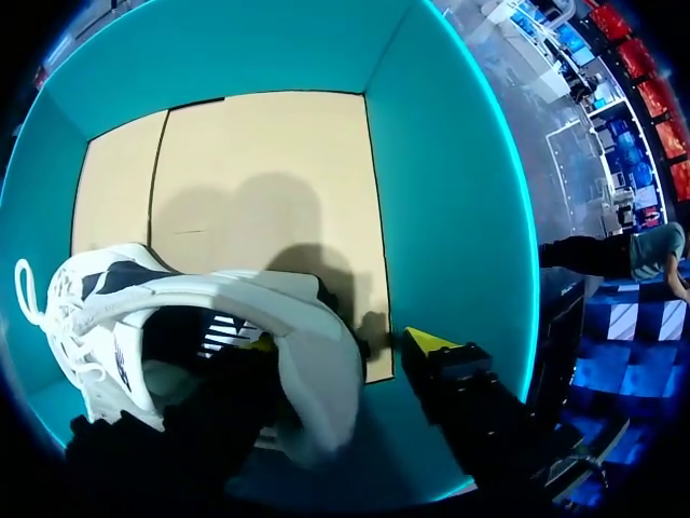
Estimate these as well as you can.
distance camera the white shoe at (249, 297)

0.078 metres

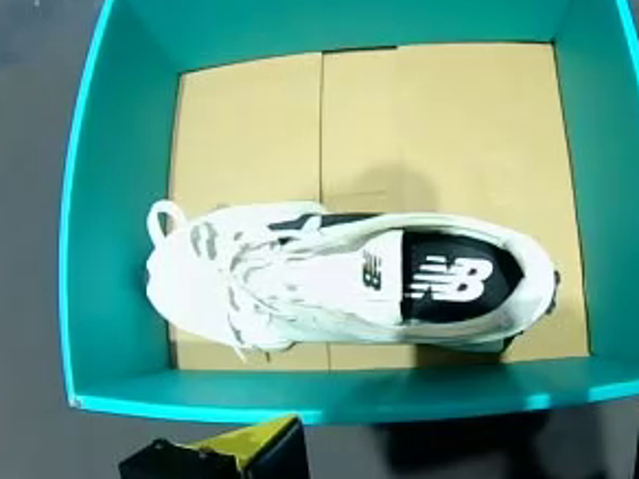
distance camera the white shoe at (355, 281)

0.259 metres

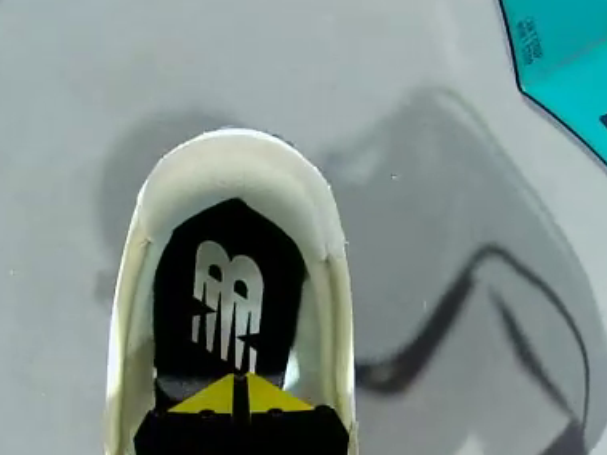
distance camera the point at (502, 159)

0.226 metres

